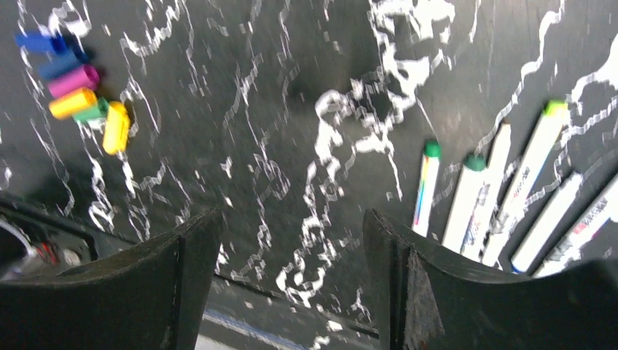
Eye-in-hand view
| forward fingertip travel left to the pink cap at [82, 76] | 12.4 cm |
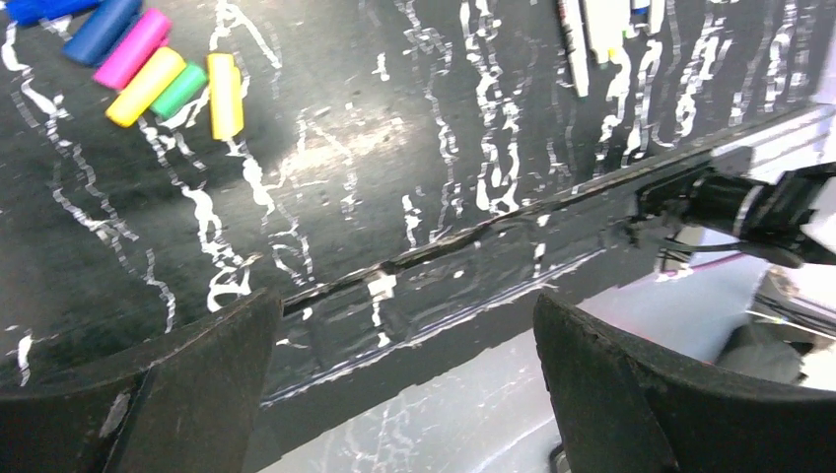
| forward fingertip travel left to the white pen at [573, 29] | 24.3 cm |
